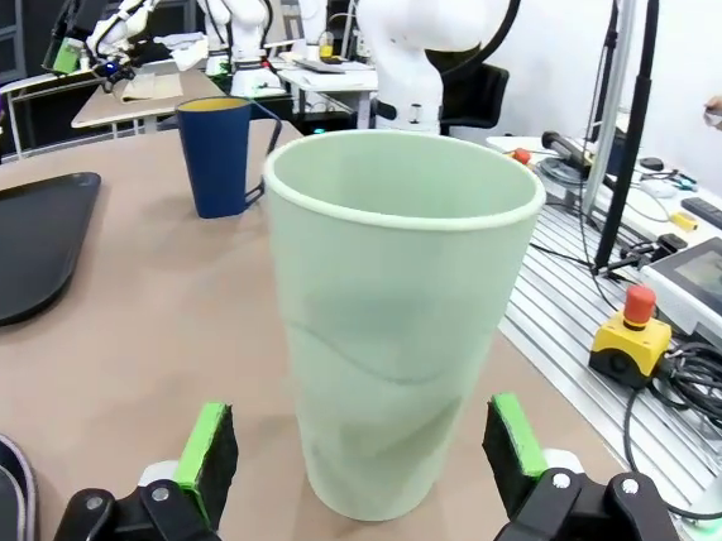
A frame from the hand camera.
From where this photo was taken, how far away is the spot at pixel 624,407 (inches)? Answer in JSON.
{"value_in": 17}
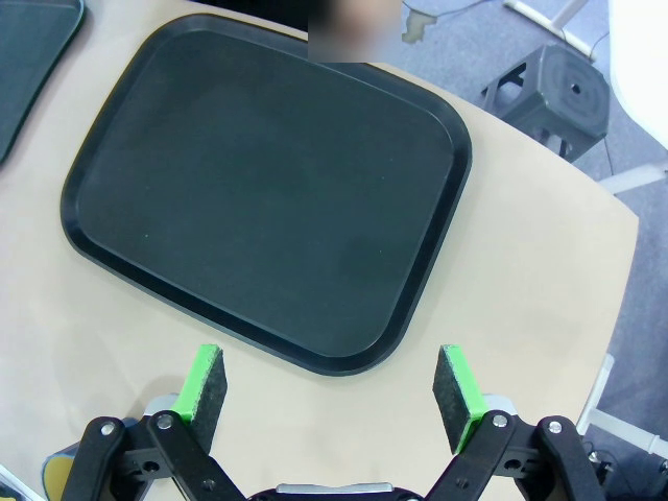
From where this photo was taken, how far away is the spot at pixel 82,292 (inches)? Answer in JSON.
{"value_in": 12}
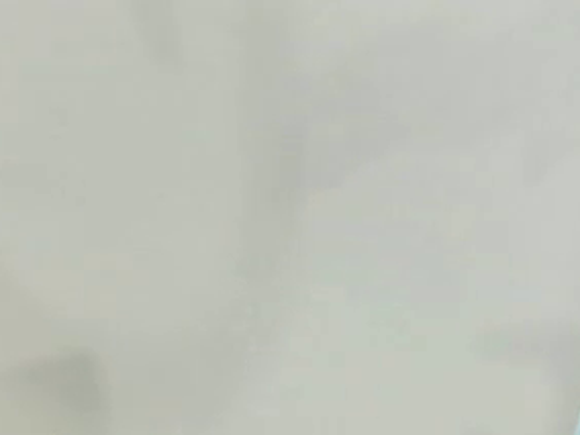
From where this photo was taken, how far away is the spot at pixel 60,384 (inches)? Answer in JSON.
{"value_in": 9}
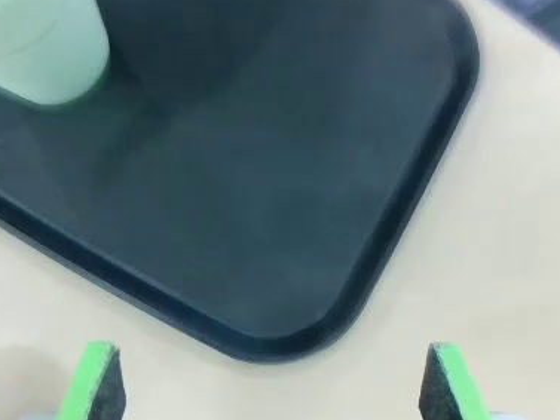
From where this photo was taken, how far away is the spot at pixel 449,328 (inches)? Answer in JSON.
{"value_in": 13}
